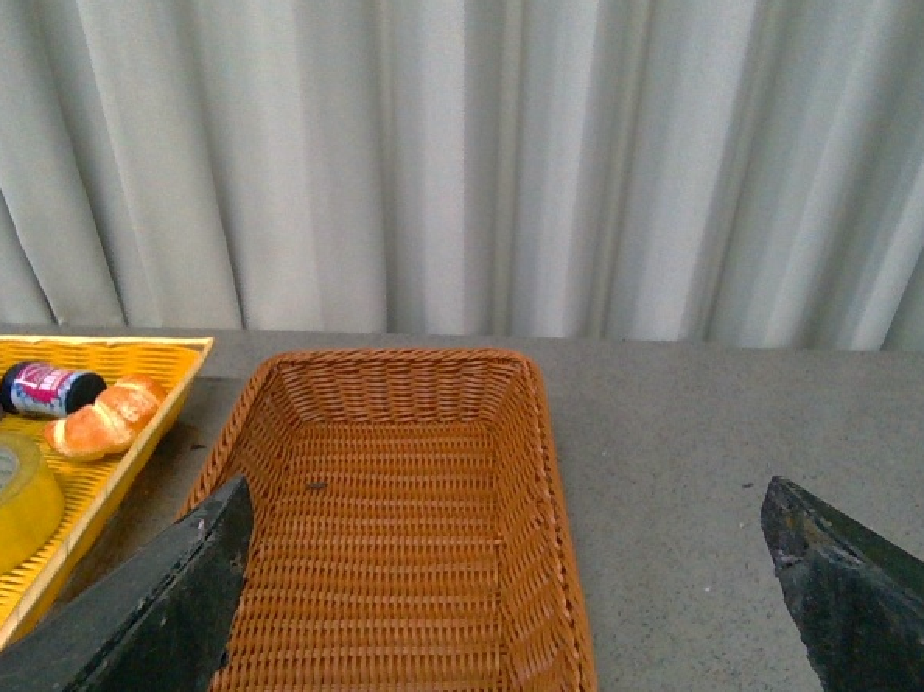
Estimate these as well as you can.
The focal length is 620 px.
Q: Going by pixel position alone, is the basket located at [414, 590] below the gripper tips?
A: Yes
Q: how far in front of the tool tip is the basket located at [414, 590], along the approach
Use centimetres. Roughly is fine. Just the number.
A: 20
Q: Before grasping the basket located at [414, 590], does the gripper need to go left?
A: Yes
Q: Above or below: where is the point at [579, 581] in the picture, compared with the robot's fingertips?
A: Below
